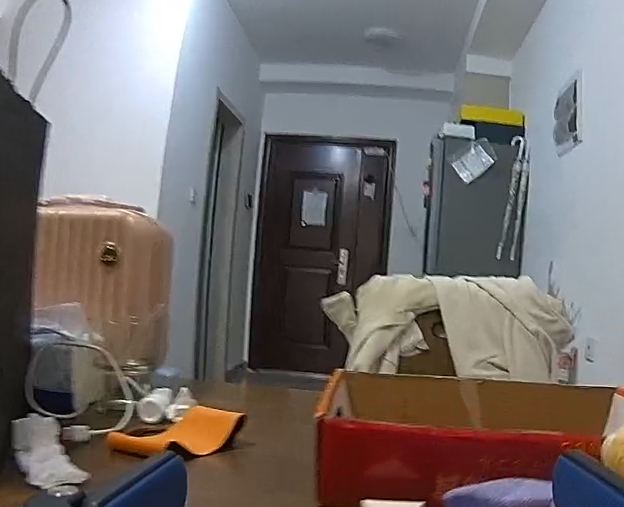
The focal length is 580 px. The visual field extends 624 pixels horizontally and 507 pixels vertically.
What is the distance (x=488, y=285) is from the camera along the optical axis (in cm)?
136.6

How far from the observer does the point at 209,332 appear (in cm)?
425.1

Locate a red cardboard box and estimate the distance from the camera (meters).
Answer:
(413, 456), 0.395 meters

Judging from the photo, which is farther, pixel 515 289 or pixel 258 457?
pixel 515 289

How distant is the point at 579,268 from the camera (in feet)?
7.151

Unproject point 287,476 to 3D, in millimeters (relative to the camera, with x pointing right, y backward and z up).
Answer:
(-24, -465, -189)

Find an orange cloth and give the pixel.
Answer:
[190,429]

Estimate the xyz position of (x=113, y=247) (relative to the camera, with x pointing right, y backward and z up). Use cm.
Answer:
(-25.2, -70.0, 1.2)

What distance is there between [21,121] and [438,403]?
52.8cm

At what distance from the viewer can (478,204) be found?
3.246 metres

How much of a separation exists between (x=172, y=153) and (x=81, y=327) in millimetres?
2625

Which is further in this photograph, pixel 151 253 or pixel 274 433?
pixel 151 253

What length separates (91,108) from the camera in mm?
3030

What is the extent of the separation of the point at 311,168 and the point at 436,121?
1205 millimetres

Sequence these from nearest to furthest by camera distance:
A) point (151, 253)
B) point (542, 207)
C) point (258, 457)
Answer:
point (258, 457)
point (151, 253)
point (542, 207)

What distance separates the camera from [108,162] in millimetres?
3004

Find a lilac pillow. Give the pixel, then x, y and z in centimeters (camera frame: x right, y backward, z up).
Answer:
(502, 498), at (11.2, -30.8, -14.6)

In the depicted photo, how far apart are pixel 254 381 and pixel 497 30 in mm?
3278

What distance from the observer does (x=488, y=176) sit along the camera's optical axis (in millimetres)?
3240

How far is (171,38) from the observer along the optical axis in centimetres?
302.0
